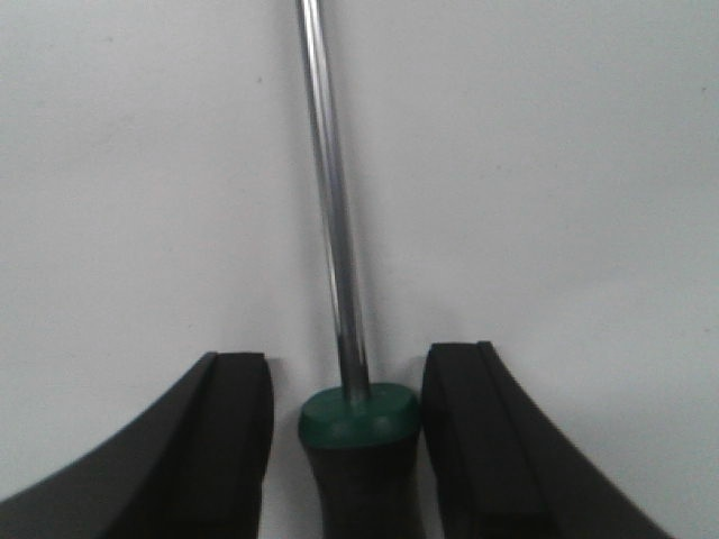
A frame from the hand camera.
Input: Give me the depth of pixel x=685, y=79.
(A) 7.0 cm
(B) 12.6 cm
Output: B
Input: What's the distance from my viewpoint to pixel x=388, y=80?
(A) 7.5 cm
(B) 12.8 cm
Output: B
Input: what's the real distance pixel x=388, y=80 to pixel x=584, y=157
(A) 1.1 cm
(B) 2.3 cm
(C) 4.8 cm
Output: C
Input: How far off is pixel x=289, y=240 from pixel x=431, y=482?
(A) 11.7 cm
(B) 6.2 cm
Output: B
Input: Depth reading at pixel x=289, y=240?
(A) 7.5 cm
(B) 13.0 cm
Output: B
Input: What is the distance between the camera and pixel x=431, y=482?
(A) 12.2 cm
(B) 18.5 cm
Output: A
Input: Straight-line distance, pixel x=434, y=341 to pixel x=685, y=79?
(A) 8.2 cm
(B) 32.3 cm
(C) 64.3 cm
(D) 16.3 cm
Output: A
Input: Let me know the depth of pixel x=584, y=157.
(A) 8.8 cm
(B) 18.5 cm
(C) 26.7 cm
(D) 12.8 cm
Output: D
